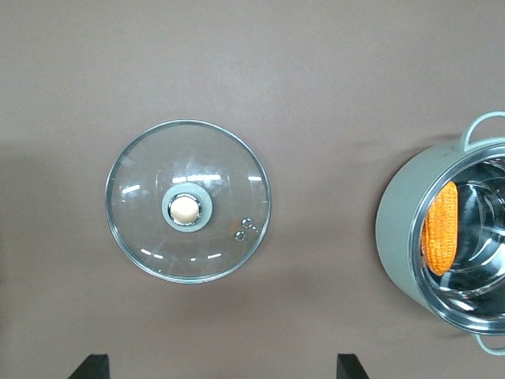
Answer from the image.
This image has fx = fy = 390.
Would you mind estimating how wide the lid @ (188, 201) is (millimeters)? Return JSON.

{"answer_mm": 238}

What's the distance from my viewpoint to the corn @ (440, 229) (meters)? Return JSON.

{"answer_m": 0.500}

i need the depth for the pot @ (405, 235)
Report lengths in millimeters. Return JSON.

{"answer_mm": 472}

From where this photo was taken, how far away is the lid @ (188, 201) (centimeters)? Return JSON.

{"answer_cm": 51.4}

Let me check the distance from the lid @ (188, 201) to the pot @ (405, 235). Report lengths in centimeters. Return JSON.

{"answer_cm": 27.9}

